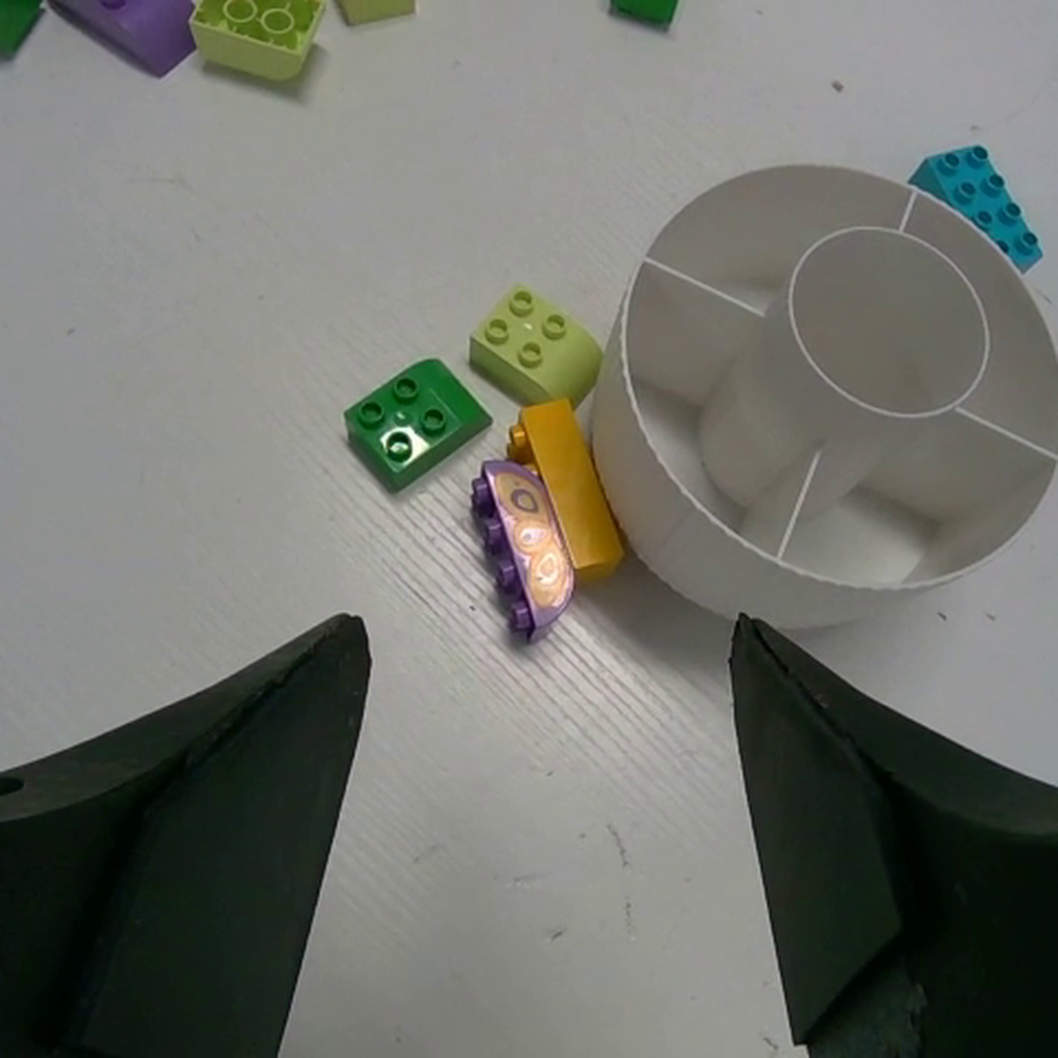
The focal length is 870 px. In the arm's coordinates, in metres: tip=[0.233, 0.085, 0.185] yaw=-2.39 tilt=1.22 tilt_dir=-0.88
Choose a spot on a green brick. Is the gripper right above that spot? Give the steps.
Green brick: at (419, 417)
Spot straight below the gripper: (489, 741)
Gap right in the image ≈ -0.031 m
Gap up in the image ≈ 0.114 m
Image right, in the arm's axes = (cos(yaw), sin(yaw)) = (cos(-2.39), sin(-2.39)) = (-0.731, -0.683)
Image up, in the arm's axes = (-sin(yaw), cos(yaw)) = (0.683, -0.731)
Move = gap right × image right + gap up × image up = -0.031 × (-0.731, -0.683) + 0.114 × (0.683, -0.731) = (0.101, -0.062) m
New position = tip + move = (0.233, 0.085) + (0.101, -0.062) = (0.334, 0.023) m
Length of the move = √(0.101² + (-0.062)²) = 0.119 m
Lined up (within 0.02 m)? 0.119 ≥ 0.02, so no
